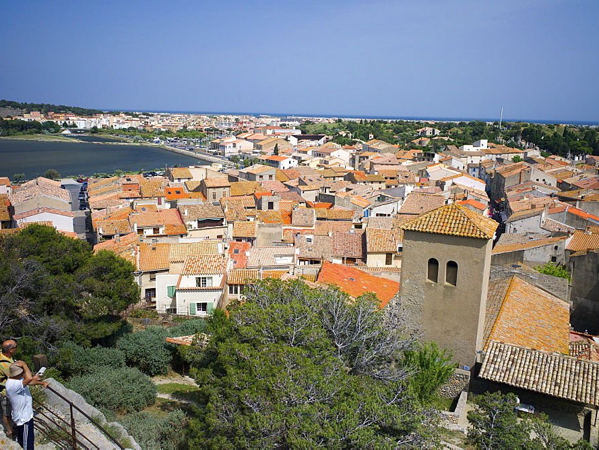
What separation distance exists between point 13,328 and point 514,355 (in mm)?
15410

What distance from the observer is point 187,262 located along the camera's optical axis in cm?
2346

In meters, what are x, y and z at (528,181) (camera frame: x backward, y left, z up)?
(-54.00, -26.13, 4.92)

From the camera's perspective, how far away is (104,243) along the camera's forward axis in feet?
94.5

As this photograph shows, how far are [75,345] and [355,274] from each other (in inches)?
462

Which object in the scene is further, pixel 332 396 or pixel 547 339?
pixel 547 339

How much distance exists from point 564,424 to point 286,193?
38.0 m

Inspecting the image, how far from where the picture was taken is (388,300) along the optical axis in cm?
1825

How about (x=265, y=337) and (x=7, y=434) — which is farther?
(x=265, y=337)

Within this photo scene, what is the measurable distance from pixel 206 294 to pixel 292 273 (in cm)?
430

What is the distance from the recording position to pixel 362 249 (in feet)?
89.4

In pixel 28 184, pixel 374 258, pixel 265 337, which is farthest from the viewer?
pixel 28 184

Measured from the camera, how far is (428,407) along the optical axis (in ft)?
33.0

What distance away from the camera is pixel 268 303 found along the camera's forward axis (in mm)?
11966

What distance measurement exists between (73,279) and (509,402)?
15573 mm

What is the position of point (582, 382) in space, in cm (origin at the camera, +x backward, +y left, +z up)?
(-1147, -685, -382)

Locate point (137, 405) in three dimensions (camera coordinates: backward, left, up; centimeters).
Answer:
(-1385, 474, -530)

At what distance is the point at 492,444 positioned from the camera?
935cm

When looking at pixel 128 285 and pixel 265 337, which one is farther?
pixel 128 285

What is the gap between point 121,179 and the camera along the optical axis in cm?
5730

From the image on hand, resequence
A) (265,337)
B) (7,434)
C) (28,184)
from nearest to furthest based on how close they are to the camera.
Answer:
(7,434), (265,337), (28,184)

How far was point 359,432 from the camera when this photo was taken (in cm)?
828

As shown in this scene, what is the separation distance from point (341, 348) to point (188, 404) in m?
6.51
